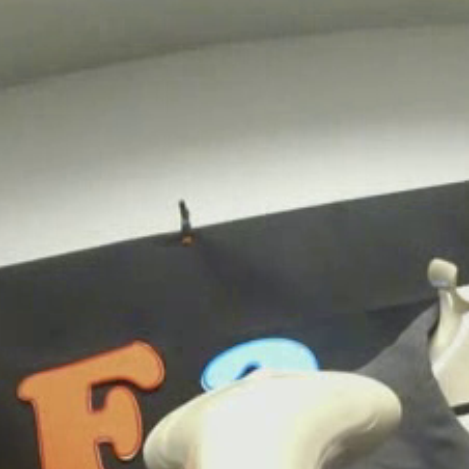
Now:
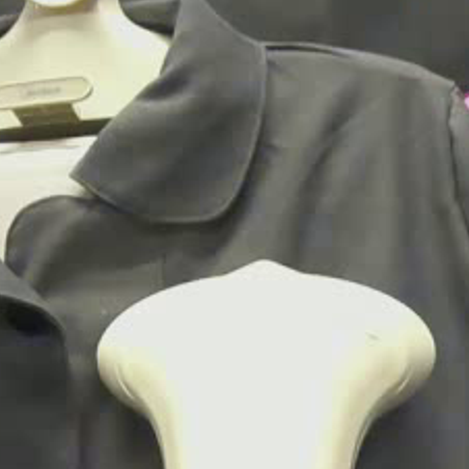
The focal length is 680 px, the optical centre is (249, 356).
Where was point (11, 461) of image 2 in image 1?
out of view
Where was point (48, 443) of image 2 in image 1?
out of view
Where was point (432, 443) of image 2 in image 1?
out of view
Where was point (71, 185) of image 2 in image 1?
out of view
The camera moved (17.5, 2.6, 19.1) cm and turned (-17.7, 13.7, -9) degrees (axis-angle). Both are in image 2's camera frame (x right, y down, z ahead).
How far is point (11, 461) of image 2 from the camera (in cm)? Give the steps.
In image 1: out of view, so can't triangulate
Estimated depth ≈ 24.3 cm
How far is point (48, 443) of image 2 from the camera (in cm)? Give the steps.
In image 1: out of view, so can't triangulate
Estimated depth ≈ 24.5 cm
